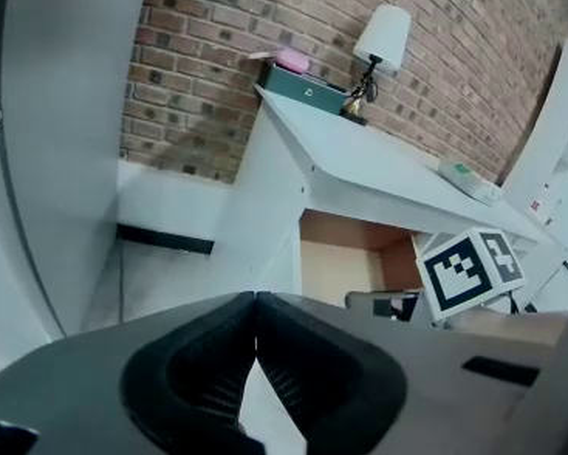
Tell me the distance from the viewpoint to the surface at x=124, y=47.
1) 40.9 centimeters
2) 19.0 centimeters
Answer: 1) 40.9 centimeters
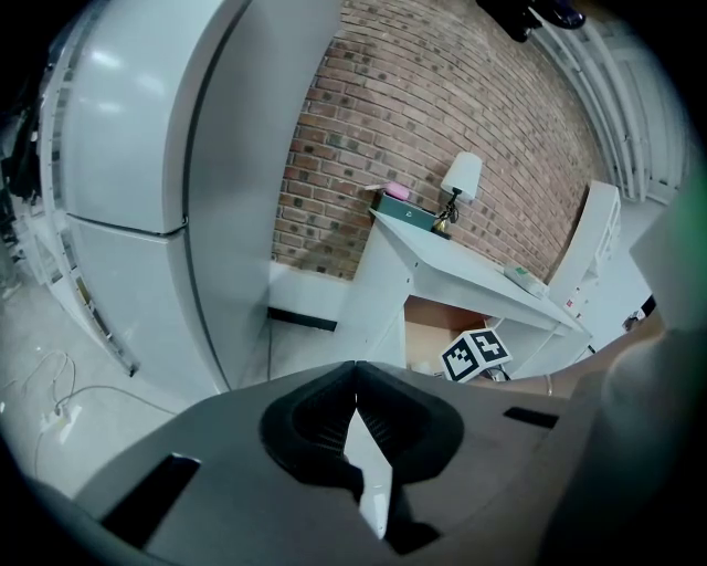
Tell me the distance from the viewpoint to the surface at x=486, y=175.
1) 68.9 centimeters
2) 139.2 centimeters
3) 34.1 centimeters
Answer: 1) 68.9 centimeters
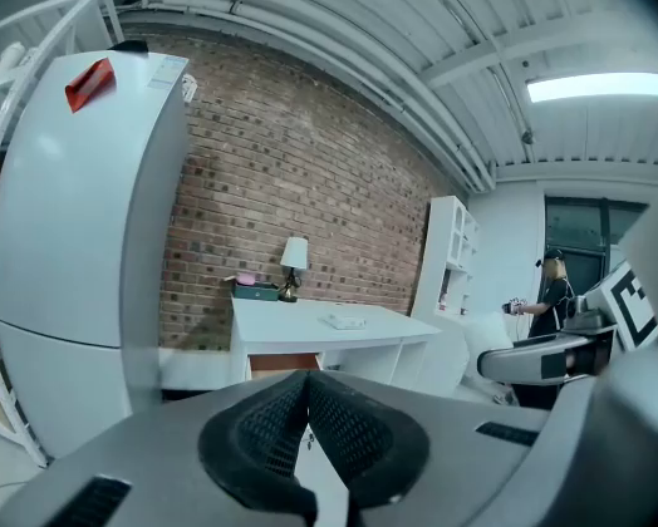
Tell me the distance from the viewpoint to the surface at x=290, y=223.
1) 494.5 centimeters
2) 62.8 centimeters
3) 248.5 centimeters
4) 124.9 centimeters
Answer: 4) 124.9 centimeters
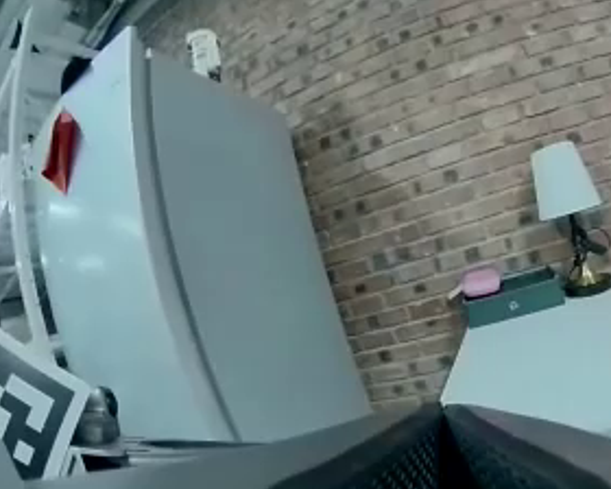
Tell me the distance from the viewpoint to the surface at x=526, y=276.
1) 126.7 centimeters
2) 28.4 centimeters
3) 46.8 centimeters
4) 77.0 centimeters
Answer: 4) 77.0 centimeters
